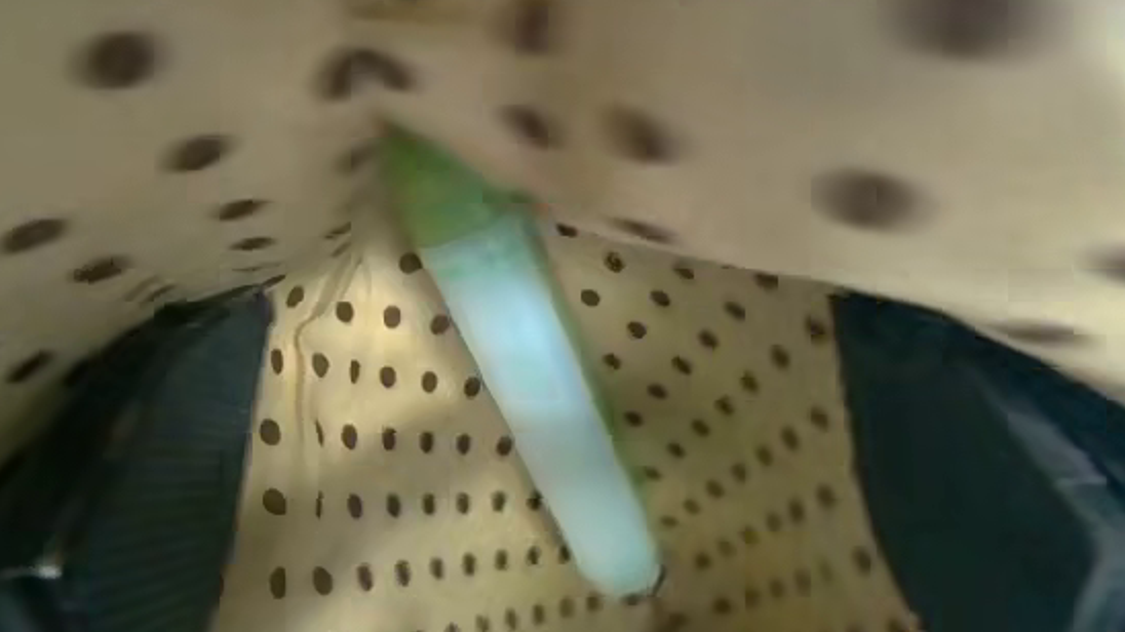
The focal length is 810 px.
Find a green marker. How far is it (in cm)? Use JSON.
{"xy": [524, 362], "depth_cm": 12.5}
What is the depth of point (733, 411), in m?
0.131
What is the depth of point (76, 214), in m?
0.061
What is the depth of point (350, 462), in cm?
12.7
